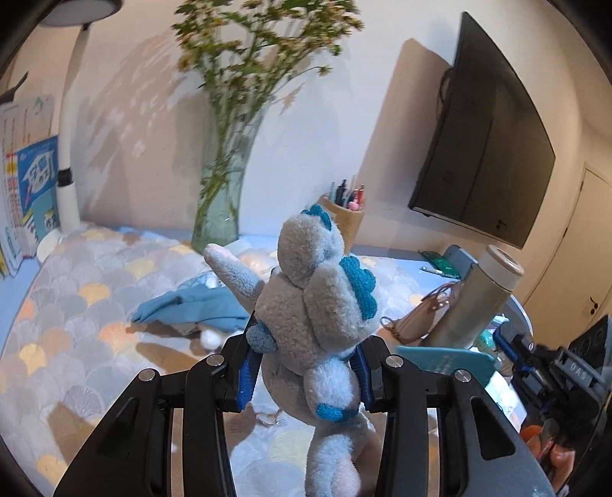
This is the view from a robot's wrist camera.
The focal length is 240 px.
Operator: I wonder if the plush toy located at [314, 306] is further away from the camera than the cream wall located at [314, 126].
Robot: no
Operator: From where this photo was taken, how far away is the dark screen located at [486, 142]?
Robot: 0.413 meters
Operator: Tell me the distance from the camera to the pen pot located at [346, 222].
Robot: 0.448 meters
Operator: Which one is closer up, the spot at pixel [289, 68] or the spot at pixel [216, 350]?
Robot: the spot at pixel [216, 350]
